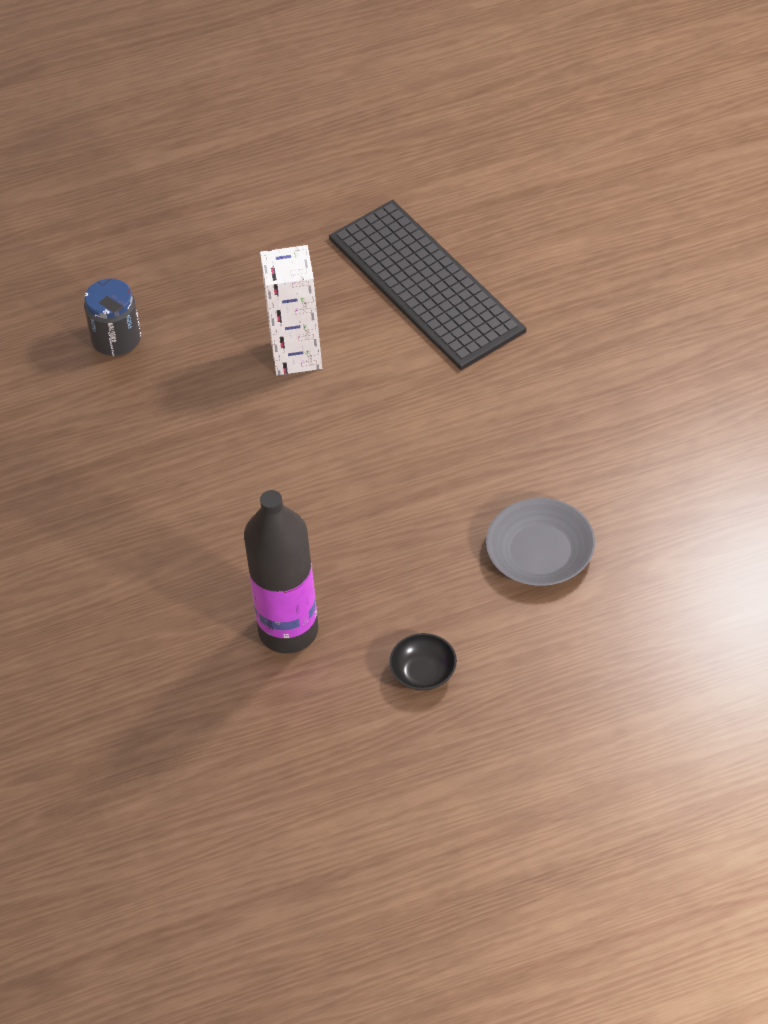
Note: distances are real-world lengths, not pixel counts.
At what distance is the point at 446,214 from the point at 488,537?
0.683m

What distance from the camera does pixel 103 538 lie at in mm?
3710

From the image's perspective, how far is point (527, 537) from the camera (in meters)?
3.671

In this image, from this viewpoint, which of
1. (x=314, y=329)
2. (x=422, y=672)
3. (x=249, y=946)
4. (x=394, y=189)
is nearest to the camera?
(x=249, y=946)

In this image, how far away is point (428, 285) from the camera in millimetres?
3964

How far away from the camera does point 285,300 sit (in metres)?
3.752

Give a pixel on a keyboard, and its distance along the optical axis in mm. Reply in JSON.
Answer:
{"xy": [427, 284], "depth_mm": 3965}

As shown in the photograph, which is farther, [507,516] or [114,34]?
[114,34]

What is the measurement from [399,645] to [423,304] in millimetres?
658

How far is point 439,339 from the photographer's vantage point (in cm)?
389.8

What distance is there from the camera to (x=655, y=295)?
3952 mm

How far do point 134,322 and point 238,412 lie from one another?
224 millimetres

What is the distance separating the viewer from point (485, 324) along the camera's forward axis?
390.9 cm

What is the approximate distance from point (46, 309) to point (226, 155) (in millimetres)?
436

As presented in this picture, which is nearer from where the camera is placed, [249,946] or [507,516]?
[249,946]

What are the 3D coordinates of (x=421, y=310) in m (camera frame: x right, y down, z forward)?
(0.060, -0.320, 3.933)

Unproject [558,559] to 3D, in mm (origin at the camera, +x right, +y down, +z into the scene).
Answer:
(257, 70, 3644)

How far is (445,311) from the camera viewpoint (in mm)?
3932

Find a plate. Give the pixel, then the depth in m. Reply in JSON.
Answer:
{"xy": [540, 541], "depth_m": 3.666}
